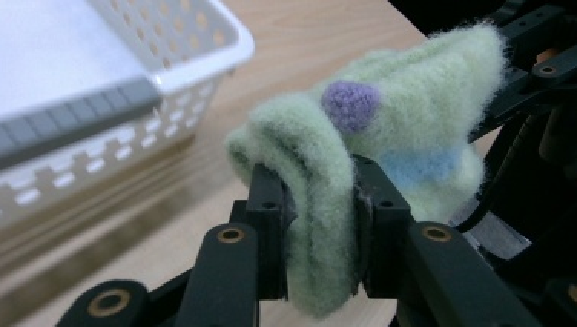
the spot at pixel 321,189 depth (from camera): 79 millimetres
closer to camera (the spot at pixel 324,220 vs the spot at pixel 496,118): The spot at pixel 324,220
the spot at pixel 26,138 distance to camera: 96 millimetres
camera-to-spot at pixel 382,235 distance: 68 millimetres
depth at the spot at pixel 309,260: 84 millimetres
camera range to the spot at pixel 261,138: 86 millimetres
